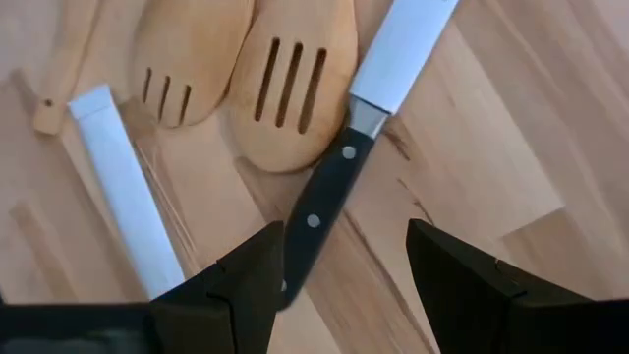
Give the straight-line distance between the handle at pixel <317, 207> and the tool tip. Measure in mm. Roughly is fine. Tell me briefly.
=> About 45 millimetres from the handle at pixel <317, 207>.
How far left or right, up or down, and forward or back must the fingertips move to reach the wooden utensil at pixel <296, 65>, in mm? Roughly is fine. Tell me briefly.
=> Shift 23 millimetres left, 52 millimetres up and 73 millimetres forward.
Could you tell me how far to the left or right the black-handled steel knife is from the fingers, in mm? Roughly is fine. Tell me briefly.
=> I'd say 34 millimetres right.
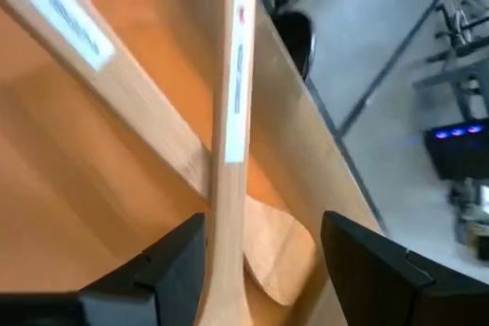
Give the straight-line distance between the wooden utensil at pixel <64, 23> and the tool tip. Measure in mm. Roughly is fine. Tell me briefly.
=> About 97 millimetres from the wooden utensil at pixel <64, 23>.
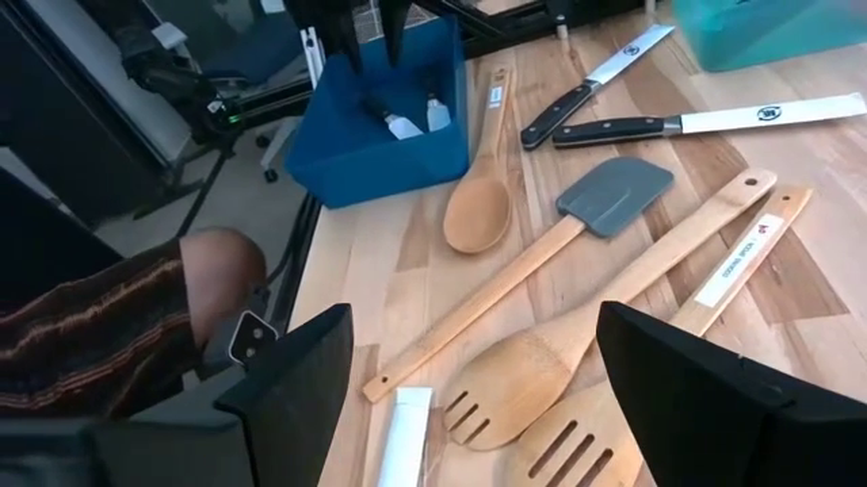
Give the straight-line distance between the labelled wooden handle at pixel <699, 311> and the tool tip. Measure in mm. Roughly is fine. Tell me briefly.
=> About 233 millimetres from the labelled wooden handle at pixel <699, 311>.
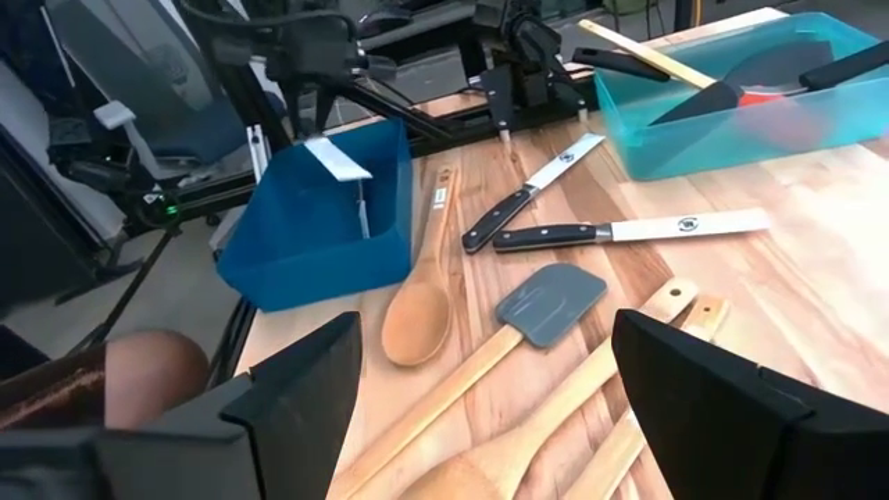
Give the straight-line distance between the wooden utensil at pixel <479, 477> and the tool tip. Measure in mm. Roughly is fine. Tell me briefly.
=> About 217 millimetres from the wooden utensil at pixel <479, 477>.
